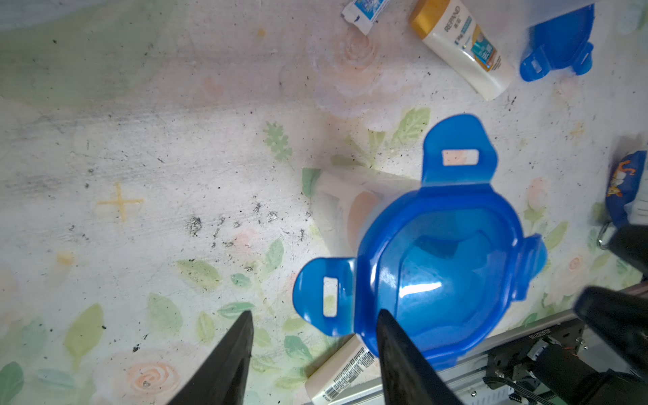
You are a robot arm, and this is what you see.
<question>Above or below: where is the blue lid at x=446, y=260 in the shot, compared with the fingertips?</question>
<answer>above</answer>
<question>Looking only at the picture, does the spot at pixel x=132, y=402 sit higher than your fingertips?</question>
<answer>no</answer>
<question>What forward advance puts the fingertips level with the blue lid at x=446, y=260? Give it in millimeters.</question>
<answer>18</answer>
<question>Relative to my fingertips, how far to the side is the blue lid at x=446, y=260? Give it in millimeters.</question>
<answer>right by 59</answer>
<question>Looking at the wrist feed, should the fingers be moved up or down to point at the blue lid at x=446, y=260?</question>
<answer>up</answer>
